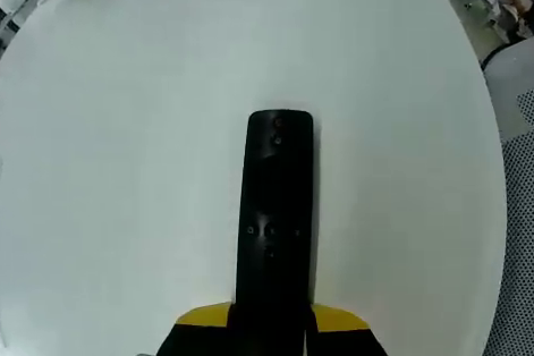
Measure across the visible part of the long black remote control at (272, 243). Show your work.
Physical span: about 3.4 cm
Edges: (238, 241), (309, 246)
Span in pixels = sqrt((309 - 238)^2 + (246 - 241)^2) = 71 px
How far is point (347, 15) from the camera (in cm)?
16.4
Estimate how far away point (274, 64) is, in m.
0.155
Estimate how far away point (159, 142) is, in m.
0.148
